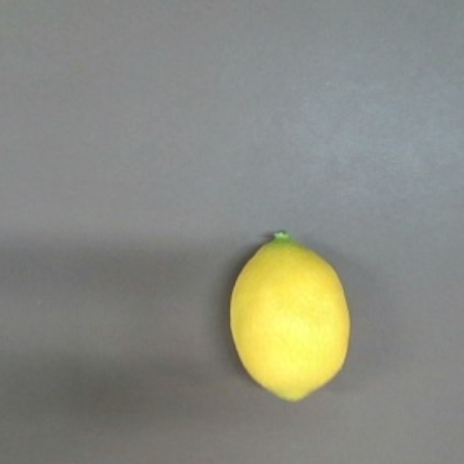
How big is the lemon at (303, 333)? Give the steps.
Actual size ≈ 7.4 cm
Endpoints: (241, 271), (339, 369)
Size in the image = √((339 − 241)² + (369 − 271)²) = 139 px
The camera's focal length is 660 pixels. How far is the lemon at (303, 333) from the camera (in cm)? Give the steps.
Distance = focal length × actual size ÷ size in the image = 660 × 7.4 ÷ 139 = 35.1 cm
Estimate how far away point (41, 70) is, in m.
0.388
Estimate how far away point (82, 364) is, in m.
0.411
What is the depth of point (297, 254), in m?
0.353
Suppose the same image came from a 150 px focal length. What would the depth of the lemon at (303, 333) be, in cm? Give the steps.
Distance = focal length × actual size ÷ size in the image = 150 × 7.4 ÷ 139 = 8.0 cm
